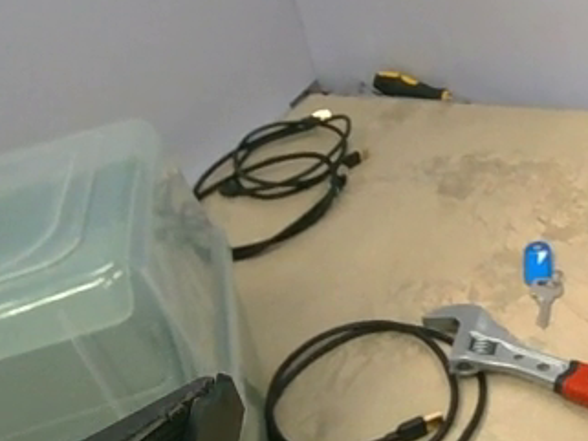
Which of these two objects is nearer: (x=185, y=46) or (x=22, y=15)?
(x=22, y=15)

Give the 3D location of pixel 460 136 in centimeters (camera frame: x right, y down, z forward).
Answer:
(17.9, -9.1, 83.8)

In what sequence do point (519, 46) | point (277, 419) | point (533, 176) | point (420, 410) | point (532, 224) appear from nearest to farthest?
point (420, 410), point (277, 419), point (532, 224), point (533, 176), point (519, 46)

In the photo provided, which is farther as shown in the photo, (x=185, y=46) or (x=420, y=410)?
(x=185, y=46)

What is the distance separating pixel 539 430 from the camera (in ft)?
1.580

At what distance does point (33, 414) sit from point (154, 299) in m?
0.076

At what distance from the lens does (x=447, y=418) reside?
50.9cm

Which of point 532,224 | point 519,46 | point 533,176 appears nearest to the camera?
point 532,224

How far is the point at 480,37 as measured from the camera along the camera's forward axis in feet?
2.961

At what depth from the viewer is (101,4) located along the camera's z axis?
84.7cm

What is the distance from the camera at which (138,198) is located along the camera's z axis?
17.55 inches

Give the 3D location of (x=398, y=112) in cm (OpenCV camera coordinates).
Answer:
(12.4, -12.6, 92.7)

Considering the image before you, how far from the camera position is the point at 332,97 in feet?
3.348

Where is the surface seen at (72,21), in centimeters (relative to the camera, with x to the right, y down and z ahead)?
(-20.3, -19.0, 82.8)

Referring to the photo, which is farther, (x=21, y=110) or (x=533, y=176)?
(x=21, y=110)

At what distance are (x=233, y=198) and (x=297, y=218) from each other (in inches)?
3.98

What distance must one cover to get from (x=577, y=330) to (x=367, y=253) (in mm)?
221

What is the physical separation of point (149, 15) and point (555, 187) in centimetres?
46.5

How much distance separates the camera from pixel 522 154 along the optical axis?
76.7 centimetres

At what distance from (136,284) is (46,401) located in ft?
0.225

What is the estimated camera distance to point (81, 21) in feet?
2.736

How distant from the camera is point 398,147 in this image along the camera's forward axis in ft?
2.812

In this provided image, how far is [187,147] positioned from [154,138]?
42.2cm
